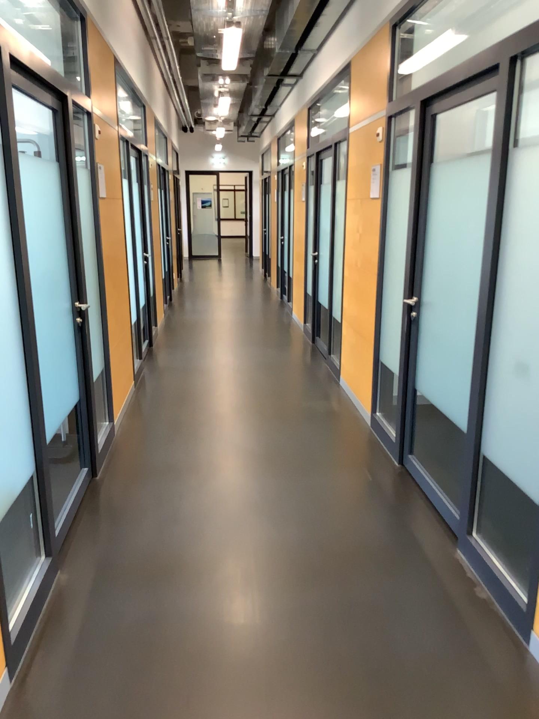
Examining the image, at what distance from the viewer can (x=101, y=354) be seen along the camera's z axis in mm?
3994

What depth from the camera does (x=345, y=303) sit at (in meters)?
4.74

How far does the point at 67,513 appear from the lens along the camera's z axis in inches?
117

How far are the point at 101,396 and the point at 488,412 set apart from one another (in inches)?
98.6

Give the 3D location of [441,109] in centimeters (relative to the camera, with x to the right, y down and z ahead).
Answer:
(84, -117, 288)

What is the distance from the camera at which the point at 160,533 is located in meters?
2.86

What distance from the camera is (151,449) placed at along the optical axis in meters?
3.83

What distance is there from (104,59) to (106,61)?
64mm

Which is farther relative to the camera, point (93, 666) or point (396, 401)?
point (396, 401)

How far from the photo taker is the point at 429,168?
10.6 ft

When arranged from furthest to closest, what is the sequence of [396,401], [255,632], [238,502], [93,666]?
[396,401]
[238,502]
[255,632]
[93,666]

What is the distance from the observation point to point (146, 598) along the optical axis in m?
2.39

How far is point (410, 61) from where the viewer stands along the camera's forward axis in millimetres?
4152

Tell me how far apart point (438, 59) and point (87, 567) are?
3.71m

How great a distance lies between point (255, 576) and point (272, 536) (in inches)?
12.7

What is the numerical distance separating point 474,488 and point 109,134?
3173 millimetres

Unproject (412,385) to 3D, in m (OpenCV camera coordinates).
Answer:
(0.85, 0.19, 3.49)

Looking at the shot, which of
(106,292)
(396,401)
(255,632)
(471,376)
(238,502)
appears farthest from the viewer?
(106,292)

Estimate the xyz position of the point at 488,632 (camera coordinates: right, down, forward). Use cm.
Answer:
(82, 104, 221)

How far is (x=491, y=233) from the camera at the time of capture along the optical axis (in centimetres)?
234

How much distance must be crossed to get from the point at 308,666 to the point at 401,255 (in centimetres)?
217

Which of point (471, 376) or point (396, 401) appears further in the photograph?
point (396, 401)
